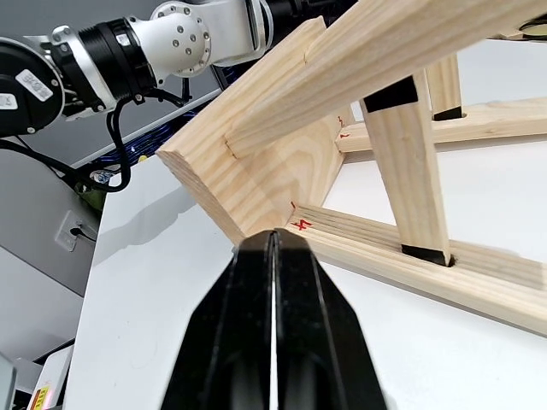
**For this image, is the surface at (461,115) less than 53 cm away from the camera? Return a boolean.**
true

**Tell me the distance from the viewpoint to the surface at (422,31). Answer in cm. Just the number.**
8.5

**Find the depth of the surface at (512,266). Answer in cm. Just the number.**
14.7

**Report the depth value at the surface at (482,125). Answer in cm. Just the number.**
24.2

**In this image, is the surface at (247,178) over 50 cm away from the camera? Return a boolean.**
false

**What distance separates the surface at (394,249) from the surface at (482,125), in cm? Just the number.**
16.7

